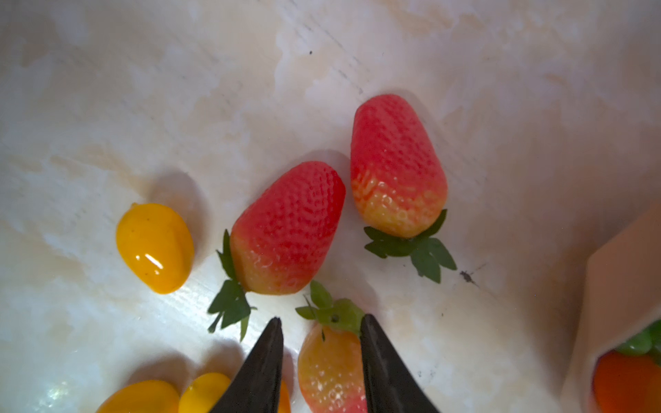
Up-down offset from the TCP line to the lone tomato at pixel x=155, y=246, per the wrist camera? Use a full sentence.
For the arm to point straight at the lone tomato at pixel x=155, y=246, its up/down shift in the gripper's own frame is 0.029 meters up.
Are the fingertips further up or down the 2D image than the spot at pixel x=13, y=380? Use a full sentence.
In the 2D image, the fingertips appear further up.
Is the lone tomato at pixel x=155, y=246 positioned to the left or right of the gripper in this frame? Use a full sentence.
To bring the tool in line with the lone tomato at pixel x=155, y=246, nudge it left.
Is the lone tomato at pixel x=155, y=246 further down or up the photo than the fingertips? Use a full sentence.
In the photo, the lone tomato at pixel x=155, y=246 appears further up.
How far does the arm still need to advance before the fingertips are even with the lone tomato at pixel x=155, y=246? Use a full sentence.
Projected onto the approach axis, the distance from the fingertips to the lone tomato at pixel x=155, y=246 comes to 0.014 meters.
